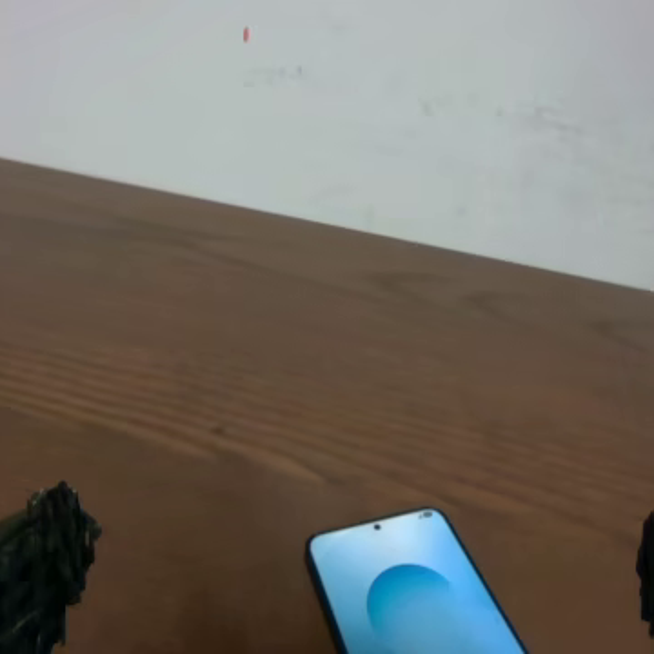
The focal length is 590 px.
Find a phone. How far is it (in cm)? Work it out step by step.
Position in the image: (406, 598)
Opposite edges: (325, 615), (481, 577)
Apparent span = sqrt((481 - 325)^2 + (615 - 577)^2) = 161 px
Actual span ≈ 7.4 cm
Depth = focal length * actual span / apparent span = 590 * 7.4 / 161 = 27.1 cm
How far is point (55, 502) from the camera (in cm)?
9.2
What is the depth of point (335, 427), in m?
0.36
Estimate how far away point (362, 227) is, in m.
0.61
